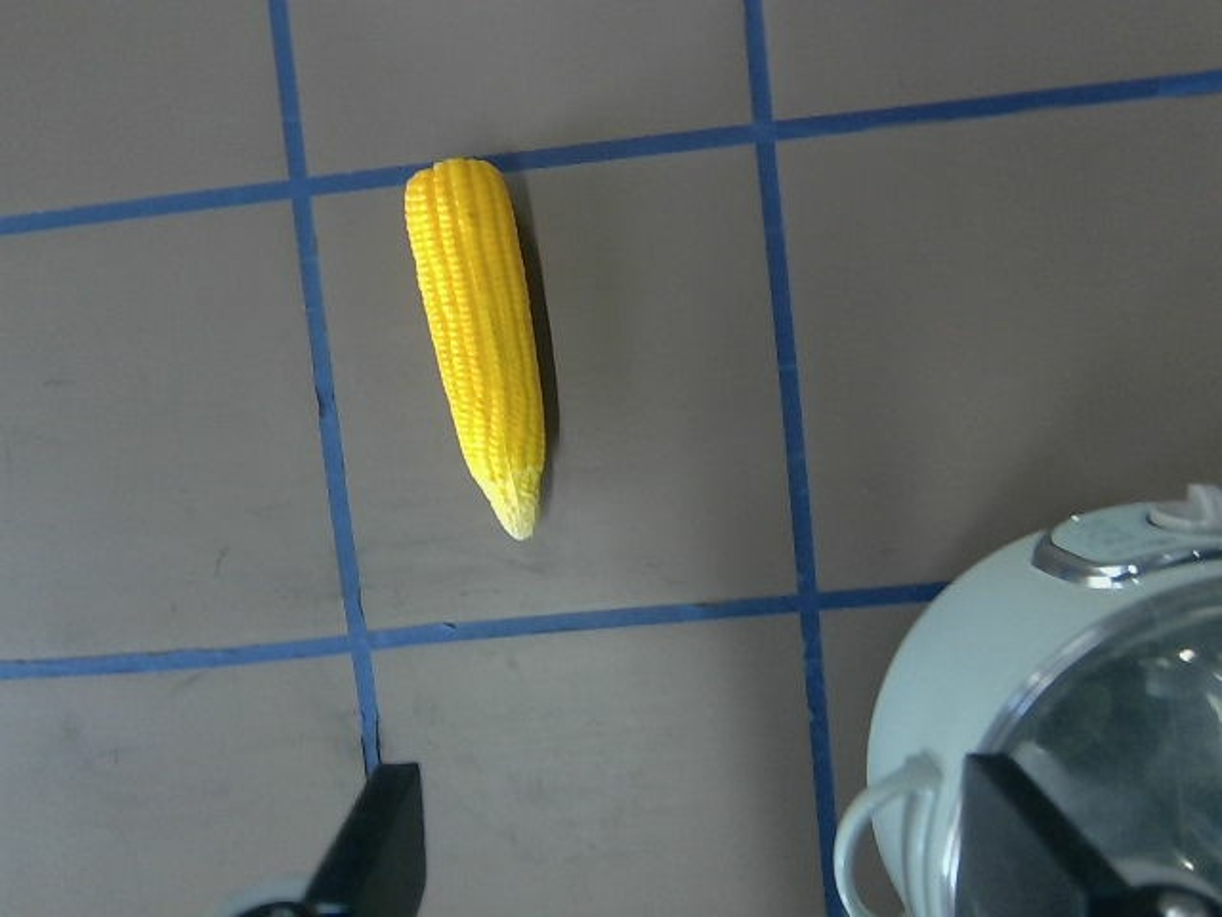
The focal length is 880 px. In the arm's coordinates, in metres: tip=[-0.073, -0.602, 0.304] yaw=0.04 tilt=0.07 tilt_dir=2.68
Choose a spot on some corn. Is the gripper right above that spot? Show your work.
Corn: pixel (455, 201)
Going straight down, the gripper lands at: (677, 530)
Error right in the image ≈ -0.103 m
Error up in the image ≈ 0.161 m
Image right, in the arm's axes = (cos(yaw), sin(yaw)) = (cos(0.04), sin(0.04)) = (0.999, 0.040)
Image up, in the arm's axes = (-sin(yaw), cos(yaw)) = (-0.040, 0.999)
Move = error right × image right + error up × image up = -0.103 × (0.999, 0.040) + 0.161 × (-0.040, 0.999) = (-0.109, 0.157) m
Goal = tip + move = (-0.073, -0.602) + (-0.109, 0.157) = (-0.182, -0.445) m
Distance to move = √((-0.109)² + 0.157²) = 0.191 m
Lined up (within 0.02 m)? 0.191 ≥ 0.02, so no
